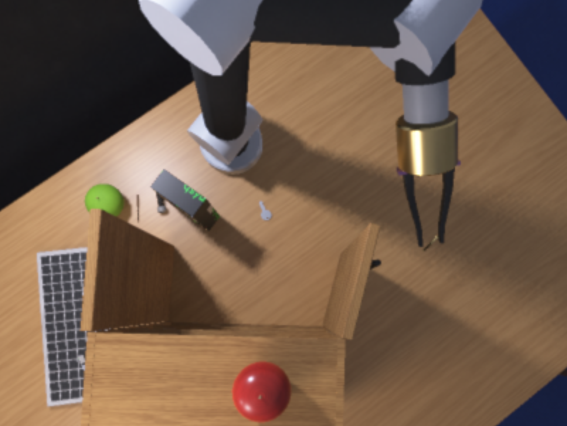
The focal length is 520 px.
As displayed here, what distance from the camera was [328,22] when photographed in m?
0.546

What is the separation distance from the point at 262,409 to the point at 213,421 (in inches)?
3.63

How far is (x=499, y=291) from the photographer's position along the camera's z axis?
105.8 cm

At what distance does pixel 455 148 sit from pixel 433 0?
0.600ft

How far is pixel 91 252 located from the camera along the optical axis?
2.194ft

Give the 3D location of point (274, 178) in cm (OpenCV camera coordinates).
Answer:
(-1.8, -7.2, 110.7)

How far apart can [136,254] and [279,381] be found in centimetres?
35.4

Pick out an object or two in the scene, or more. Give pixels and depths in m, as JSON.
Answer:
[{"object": "box", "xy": [186, 199], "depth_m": 0.917}]

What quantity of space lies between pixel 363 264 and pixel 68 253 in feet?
2.196

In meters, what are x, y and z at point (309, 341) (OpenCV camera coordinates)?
(0.033, 0.162, 0.645)

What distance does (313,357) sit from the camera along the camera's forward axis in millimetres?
641

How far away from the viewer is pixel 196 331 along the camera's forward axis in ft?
2.563

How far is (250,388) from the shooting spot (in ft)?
1.891

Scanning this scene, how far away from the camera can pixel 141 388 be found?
639mm

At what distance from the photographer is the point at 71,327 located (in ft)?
3.422
